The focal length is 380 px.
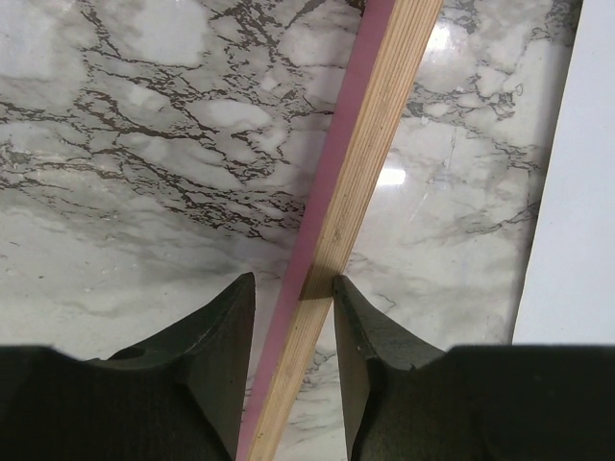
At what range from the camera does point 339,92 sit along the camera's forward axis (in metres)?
0.13

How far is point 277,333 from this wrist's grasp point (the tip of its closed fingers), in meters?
0.03

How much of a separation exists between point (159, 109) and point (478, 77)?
0.12 meters

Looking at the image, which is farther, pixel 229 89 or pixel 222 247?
pixel 222 247

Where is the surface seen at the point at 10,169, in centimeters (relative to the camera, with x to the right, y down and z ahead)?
(-9.4, -2.1, 11.7)

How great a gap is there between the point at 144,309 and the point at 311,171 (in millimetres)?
89

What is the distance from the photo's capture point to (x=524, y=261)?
208 millimetres

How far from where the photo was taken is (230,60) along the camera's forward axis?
4.69 inches

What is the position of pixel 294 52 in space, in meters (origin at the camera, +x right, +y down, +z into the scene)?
(-0.005, -0.060, 0.123)

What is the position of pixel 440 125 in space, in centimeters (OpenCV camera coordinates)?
(5.2, -4.4, 15.2)

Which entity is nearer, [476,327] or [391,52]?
[391,52]

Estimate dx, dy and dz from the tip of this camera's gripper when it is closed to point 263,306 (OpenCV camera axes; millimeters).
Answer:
(-15, 14, 22)

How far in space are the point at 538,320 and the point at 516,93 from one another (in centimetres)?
15.5

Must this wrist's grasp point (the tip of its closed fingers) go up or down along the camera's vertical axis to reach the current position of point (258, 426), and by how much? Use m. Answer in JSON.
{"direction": "down", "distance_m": 0.074}

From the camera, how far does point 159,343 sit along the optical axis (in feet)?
0.27

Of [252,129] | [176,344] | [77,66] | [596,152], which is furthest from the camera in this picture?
[596,152]

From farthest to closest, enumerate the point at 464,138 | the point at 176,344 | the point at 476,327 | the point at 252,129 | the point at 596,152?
the point at 476,327 > the point at 596,152 > the point at 464,138 > the point at 252,129 > the point at 176,344

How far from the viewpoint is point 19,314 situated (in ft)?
0.46

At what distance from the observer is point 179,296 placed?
0.16m

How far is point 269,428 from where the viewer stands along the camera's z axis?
183mm

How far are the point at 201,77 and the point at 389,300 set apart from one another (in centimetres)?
13.4

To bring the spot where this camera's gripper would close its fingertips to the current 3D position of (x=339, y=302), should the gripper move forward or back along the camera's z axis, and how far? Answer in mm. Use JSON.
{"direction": "back", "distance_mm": 33}

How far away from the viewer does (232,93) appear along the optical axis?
12.4 centimetres

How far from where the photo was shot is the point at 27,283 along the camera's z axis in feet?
0.45

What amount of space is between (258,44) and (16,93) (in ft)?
0.24

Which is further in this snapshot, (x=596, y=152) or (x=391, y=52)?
(x=596, y=152)

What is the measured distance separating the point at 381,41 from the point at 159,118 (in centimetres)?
7.4
